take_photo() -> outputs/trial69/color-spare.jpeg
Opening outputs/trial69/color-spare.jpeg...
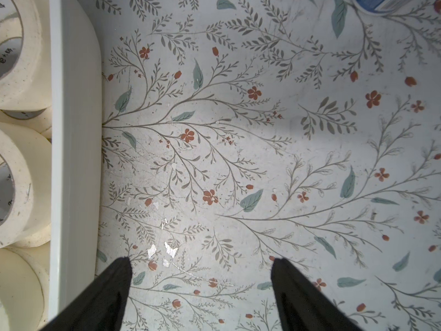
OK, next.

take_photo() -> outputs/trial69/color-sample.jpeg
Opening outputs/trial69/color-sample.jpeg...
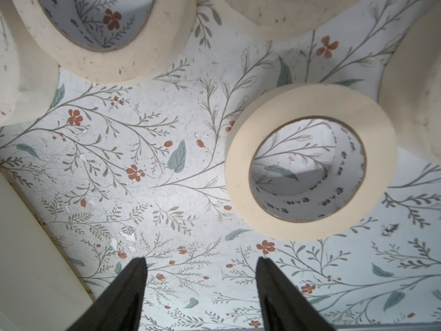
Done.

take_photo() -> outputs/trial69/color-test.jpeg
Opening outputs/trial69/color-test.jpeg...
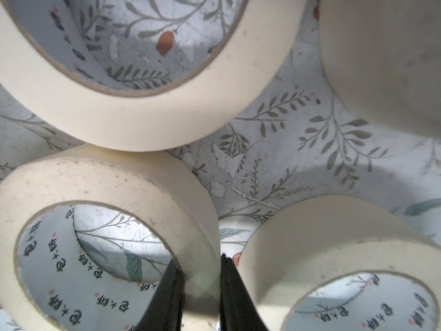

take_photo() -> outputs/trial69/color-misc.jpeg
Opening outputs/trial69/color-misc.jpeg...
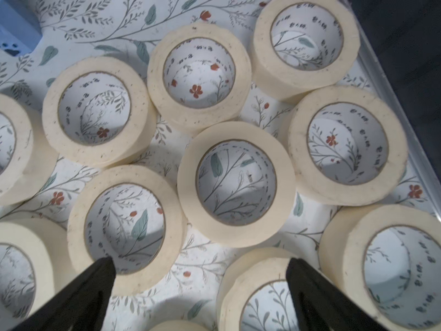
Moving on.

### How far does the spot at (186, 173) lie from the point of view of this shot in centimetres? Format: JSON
{"estimate_cm": 19.0}

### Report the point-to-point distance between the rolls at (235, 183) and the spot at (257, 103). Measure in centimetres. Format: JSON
{"estimate_cm": 10.0}

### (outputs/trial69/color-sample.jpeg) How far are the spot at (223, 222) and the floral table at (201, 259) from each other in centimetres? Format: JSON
{"estimate_cm": 6.0}

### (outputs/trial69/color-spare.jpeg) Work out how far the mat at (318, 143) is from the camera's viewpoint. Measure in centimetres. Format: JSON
{"estimate_cm": 22.5}

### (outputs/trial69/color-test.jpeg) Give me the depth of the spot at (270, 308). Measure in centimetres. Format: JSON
{"estimate_cm": 9.4}

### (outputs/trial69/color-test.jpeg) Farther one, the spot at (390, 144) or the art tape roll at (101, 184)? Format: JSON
{"estimate": "spot at (390, 144)"}

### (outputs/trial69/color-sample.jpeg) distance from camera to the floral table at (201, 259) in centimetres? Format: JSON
{"estimate_cm": 22.8}

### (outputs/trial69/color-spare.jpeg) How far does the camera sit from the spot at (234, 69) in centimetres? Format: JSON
{"estimate_cm": 21.7}

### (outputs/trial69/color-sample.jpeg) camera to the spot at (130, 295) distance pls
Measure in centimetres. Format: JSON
{"estimate_cm": 7.4}

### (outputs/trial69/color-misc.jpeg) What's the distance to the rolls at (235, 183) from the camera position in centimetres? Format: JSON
{"estimate_cm": 22.5}

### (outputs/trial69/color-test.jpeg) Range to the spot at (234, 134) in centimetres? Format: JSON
{"estimate_cm": 10.4}

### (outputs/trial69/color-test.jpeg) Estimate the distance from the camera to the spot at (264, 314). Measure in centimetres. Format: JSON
{"estimate_cm": 9.6}

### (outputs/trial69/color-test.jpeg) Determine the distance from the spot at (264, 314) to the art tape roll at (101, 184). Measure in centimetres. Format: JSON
{"estimate_cm": 9.6}

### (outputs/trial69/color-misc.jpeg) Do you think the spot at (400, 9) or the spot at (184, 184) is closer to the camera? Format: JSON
{"estimate": "spot at (184, 184)"}

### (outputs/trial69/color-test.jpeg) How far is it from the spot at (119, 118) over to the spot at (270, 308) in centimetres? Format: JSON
{"estimate_cm": 10.7}

